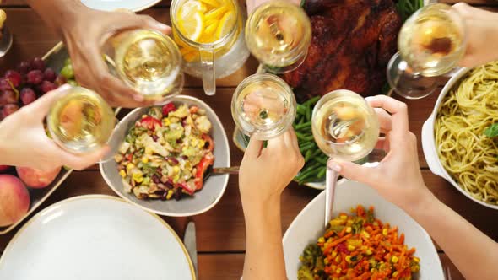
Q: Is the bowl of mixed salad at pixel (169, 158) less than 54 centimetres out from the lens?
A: No.
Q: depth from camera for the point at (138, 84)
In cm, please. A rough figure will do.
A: 88 centimetres.
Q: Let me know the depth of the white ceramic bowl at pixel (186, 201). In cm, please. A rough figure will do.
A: 97 centimetres.
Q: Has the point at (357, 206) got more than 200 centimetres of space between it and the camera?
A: No.
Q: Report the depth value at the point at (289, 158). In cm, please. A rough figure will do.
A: 85 centimetres.
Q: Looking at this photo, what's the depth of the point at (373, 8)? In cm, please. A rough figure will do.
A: 93 centimetres.
